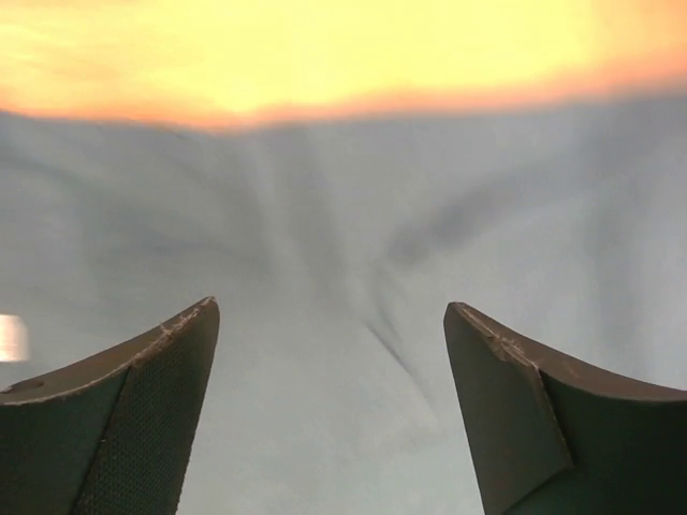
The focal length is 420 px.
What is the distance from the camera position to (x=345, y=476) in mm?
285

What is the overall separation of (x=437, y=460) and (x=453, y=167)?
0.211 metres

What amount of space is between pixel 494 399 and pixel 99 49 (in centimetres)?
26.9

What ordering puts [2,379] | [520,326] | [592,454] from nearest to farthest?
1. [592,454]
2. [2,379]
3. [520,326]

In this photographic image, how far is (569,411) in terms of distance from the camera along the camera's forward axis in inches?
2.82

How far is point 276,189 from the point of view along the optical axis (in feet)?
0.868

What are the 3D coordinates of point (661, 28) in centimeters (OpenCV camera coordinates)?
(26.1, -19.0, 34.3)

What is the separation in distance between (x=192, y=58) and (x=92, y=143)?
0.250 feet

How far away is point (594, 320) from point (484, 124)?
0.180 metres

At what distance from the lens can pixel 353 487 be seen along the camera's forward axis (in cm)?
28.7

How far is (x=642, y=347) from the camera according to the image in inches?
13.81

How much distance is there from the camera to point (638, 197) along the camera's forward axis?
1.125 feet

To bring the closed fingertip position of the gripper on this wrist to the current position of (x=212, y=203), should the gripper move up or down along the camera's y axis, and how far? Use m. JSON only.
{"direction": "up", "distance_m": 0.052}

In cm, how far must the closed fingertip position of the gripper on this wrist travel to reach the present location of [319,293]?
12.6

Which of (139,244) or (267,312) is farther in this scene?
(267,312)

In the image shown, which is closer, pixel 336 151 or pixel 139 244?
pixel 139 244

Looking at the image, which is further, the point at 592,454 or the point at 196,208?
the point at 196,208

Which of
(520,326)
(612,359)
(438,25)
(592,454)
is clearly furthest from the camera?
(612,359)

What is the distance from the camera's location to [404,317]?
0.957ft

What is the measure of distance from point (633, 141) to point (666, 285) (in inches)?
4.96

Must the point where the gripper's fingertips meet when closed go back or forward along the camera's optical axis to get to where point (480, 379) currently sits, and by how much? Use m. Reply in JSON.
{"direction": "back", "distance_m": 0.034}

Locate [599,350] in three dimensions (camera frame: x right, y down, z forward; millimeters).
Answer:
(207, 74, 339)

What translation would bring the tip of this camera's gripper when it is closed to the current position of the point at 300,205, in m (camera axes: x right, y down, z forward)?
(-0.025, -0.053, 0.120)

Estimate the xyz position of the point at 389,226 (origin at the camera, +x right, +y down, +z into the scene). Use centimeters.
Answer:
(3.0, -2.2, 28.6)

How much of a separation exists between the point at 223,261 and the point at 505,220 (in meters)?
0.201

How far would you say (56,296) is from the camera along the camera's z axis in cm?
23.4

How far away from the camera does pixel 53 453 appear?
0.203 feet
